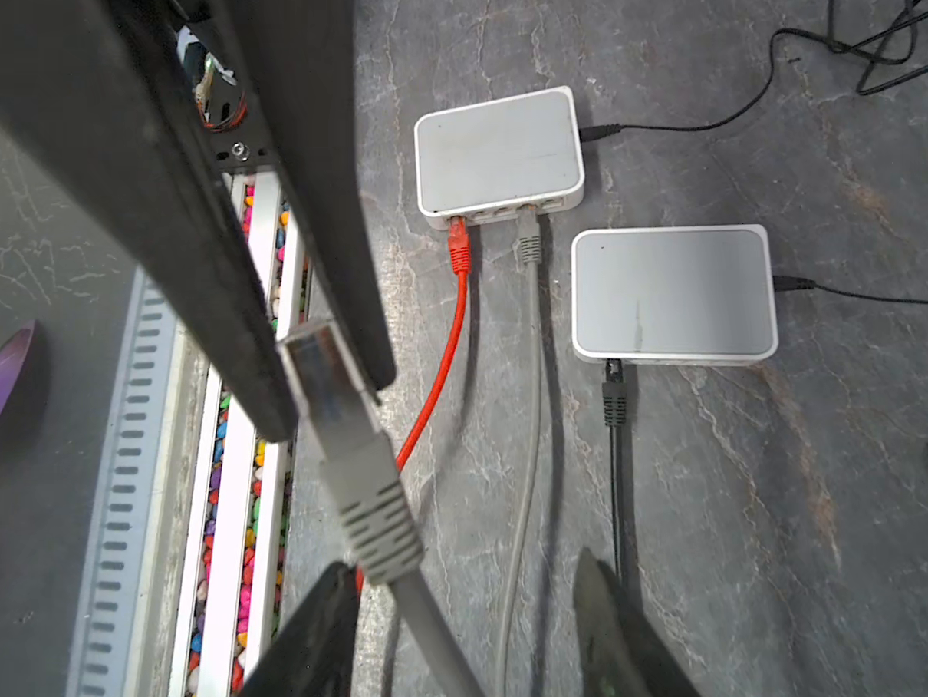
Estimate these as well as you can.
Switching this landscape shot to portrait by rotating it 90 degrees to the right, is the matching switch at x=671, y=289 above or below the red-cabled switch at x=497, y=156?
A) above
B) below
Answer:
B
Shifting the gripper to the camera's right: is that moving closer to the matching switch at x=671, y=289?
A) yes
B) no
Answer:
A
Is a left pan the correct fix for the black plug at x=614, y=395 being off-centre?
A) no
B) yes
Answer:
A
